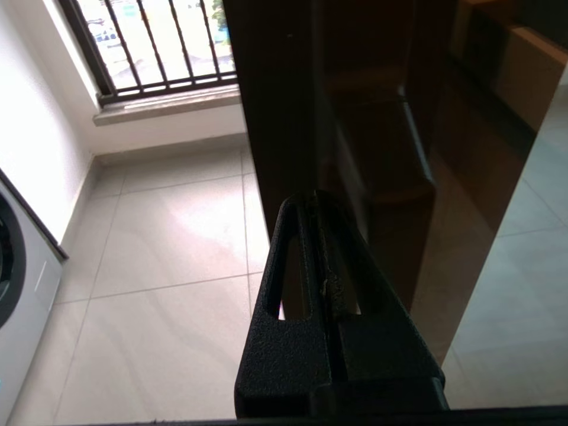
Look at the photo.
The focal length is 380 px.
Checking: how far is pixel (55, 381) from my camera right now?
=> 1.09 metres
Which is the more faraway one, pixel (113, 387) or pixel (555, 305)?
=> pixel (555, 305)
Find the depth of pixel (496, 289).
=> 1.32 metres
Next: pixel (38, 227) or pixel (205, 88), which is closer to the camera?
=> pixel (38, 227)
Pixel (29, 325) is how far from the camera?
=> 1.23 metres
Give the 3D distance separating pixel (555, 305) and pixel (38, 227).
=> 1.85 metres
